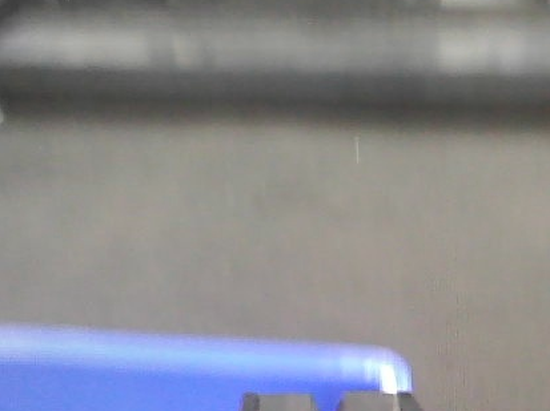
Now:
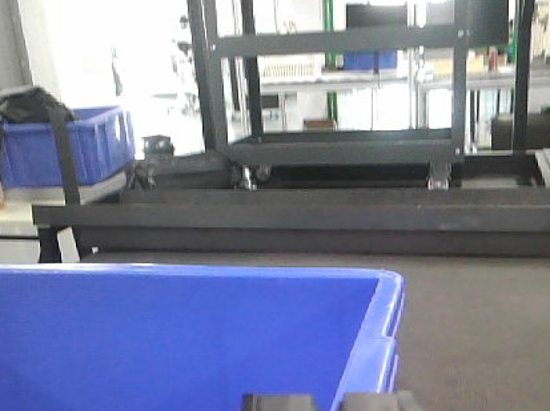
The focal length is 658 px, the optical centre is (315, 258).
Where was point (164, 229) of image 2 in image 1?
[88, 80]
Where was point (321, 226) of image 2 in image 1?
[283, 83]
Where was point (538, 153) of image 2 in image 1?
out of view
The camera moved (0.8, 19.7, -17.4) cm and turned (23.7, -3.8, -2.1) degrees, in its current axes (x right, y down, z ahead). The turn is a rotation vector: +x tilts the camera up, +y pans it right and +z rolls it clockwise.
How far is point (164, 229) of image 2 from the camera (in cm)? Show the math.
Same point in image 1: (88, 80)
Lens distortion: small
Corrected for the turn = (88, 80) rotated by (-23.7, 3.8, 2.1) degrees = (143, 351)
Disparity in y = 351 - 229 = 122 px
Pixels from centre = 351 - 258 = 93 px
Depth = (focal length * move down - pixels from centre * move ahead) / disparity = (658 * 19.7 - 93 * (-17.4)) / 122 = (12962.6 - (-1618.2)) / 122 = 14580.8 / 122 = 119.5 cm
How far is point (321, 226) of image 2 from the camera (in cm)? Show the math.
Same point in image 1: (283, 83)
Lens distortion: small
Corrected for the turn = (283, 83) rotated by (-23.7, 3.8, 2.1) degrees = (329, 360)
Disparity in y = 360 - 226 = 134 px
Pixels from centre = 360 - 258 = 102 px
Depth = (focal length * move down - pixels from centre * move ahead) / disparity = (658 * 19.7 - 102 * (-17.4)) / 134 = (12962.6 - (-1774.8)) / 134 = 14737.4 / 134 = 110.0 cm
